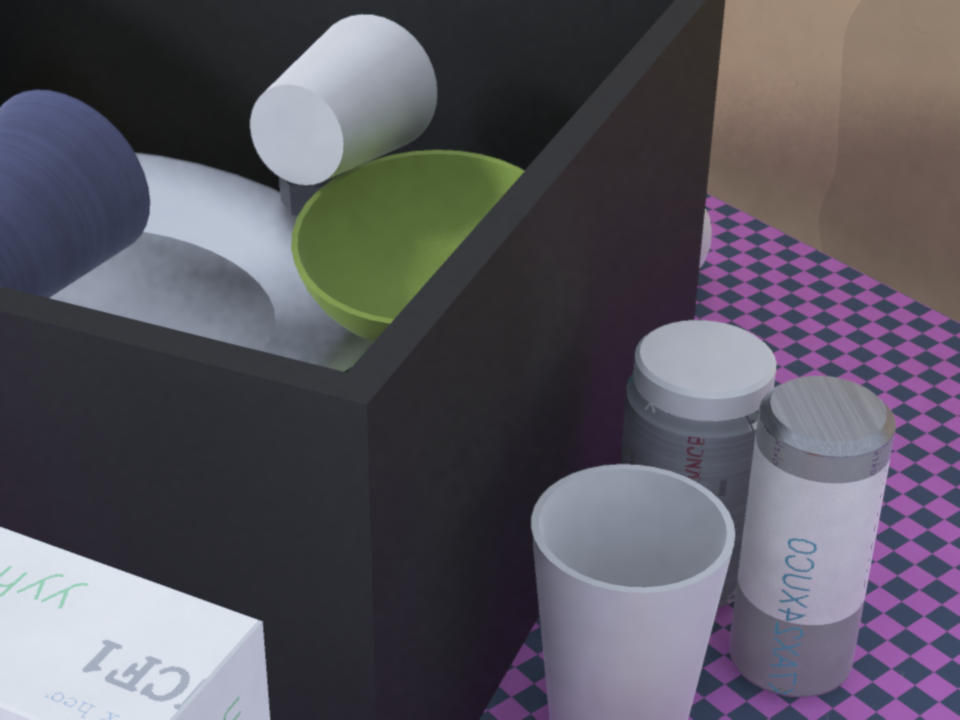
- the spot at pixel [161, 578] z distance from camera: 0.584m.
- viewer distance to the can located at [809, 533]: 0.659m.
- straight-line distance the cup located at [345, 101] to the spot at pixel [511, 540]: 0.223m.
- range the can located at [809, 533] to the spot at pixel [730, 415]: 0.063m.
- the spot at pixel [153, 88]–the spot at pixel [512, 175] distance: 0.276m.
- viewer distance to the spot at pixel [32, 702]: 0.417m.
- more remote of the spot at pixel [511, 540] and the spot at pixel [153, 88]: The spot at pixel [153, 88].
